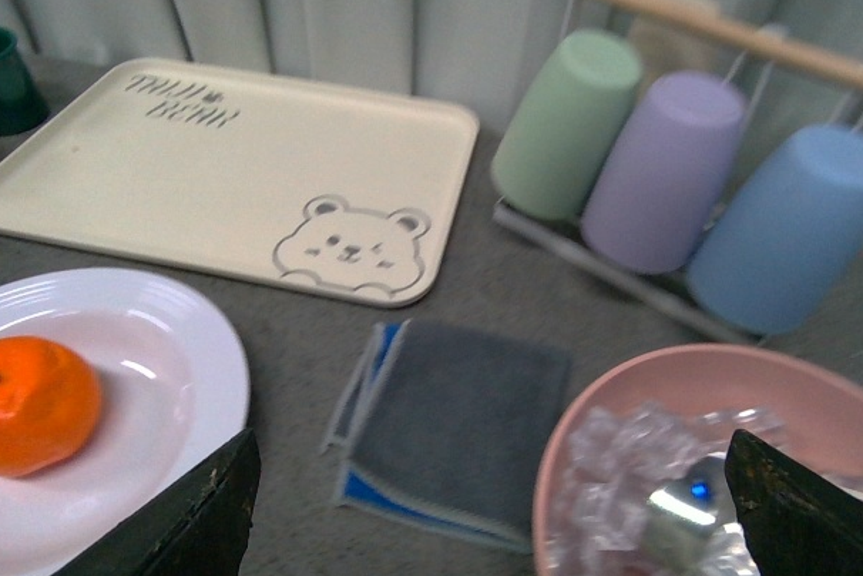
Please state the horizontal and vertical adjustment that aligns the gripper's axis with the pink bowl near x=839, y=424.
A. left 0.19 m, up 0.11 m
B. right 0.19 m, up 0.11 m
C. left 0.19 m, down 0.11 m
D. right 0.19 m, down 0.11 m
D
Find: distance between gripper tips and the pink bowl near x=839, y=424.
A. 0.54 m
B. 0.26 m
B
